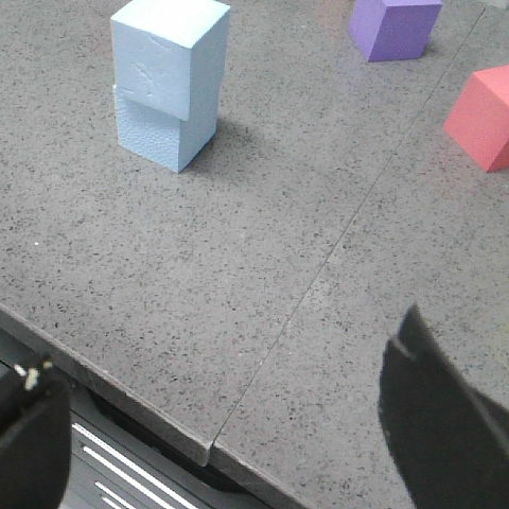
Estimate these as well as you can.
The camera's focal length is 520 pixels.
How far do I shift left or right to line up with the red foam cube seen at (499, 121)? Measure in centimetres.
22.9 cm to the right
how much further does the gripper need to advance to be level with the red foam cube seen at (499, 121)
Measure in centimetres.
approx. 33.7 cm
